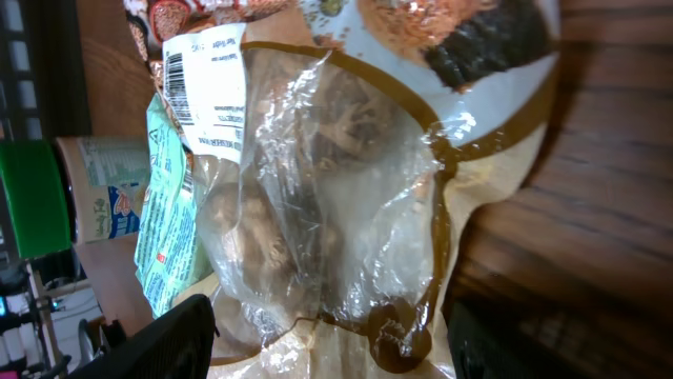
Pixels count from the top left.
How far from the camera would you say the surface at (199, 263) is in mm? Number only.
156

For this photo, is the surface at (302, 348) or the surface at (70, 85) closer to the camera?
surface at (302, 348)

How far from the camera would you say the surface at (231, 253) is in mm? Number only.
115

